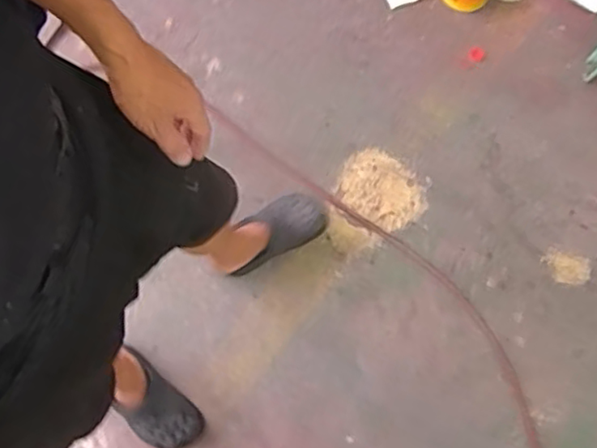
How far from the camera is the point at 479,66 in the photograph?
1531 millimetres

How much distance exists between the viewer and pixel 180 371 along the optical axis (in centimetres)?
131.3

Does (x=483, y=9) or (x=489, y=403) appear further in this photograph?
(x=483, y=9)

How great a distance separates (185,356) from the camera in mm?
1322

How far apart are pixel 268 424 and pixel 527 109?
3.132 ft

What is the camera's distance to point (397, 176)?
4.758ft

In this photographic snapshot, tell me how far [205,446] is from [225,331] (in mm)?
235

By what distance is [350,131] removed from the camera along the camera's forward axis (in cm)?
150.0

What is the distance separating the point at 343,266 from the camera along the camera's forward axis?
4.549 ft

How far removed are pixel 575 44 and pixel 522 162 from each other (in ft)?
1.154

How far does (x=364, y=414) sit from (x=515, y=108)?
2.664 ft

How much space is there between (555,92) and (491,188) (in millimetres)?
307

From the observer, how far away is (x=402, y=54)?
1.539 metres

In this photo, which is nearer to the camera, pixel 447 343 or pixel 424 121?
pixel 447 343

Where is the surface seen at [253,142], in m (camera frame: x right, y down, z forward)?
(-0.108, -0.196, 1.483)

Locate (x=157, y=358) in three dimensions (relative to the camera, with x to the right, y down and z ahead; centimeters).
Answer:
(-29.6, 28.2, 131.5)

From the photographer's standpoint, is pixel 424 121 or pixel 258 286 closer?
pixel 258 286

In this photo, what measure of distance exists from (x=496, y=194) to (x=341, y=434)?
64.9 cm

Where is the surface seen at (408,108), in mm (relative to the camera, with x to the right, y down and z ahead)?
(271, -283, 1508)

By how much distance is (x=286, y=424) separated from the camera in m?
1.296

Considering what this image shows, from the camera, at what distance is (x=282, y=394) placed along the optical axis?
51.56 inches
